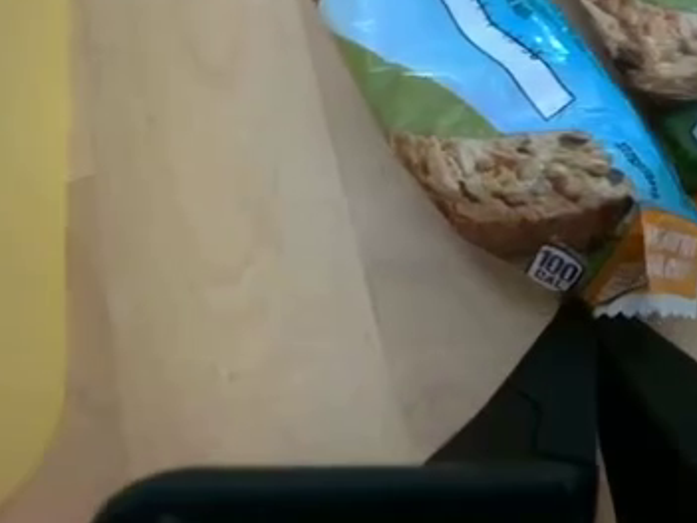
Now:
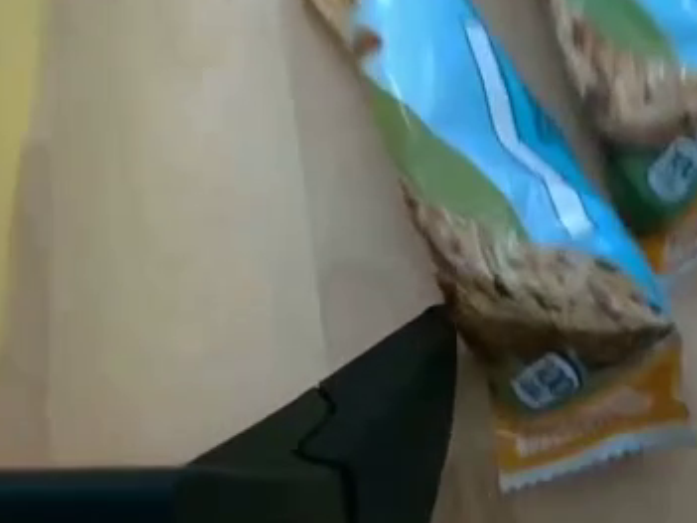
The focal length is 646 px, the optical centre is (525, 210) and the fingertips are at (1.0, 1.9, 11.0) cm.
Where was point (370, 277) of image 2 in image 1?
[417, 269]
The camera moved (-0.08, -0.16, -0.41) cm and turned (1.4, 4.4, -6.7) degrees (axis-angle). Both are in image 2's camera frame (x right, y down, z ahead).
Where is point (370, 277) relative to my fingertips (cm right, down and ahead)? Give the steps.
Same point in image 1: (417, 269)
Lens distortion: small
Corrected for the turn = (417, 269) rotated by (-1.4, -4.4, 6.7) degrees = (358, 270)
Parallax in x = 358 - 370 = -12 px
Pixels from centre = 358 - 525 = -167 px
Depth = (focal length * move right - pixels from centre * move ahead) / parallax = (646 * (-0.08) - (-167) * (-0.41)) / (-12) = (-51.68 - 68.47) / (-12) = -120.15 / (-12) = 10.0 cm
Right of the camera = (x - centre x) * depth / focal length = (370 - 525) * 10.0 / 646 = -2.4 cm
Down from the camera = (y - centre y) * depth / focal length = (277 - 210) * 10.0 / 646 = 1.0 cm
From the fingertips = (right, down, depth) - fingertips = (-2.4, 1.0, 10.0) - (1.0, 1.9, 11.0) = (-3.4, -0.9, -1.0) cm
If I closed now, would that point be between the fingertips? maybe
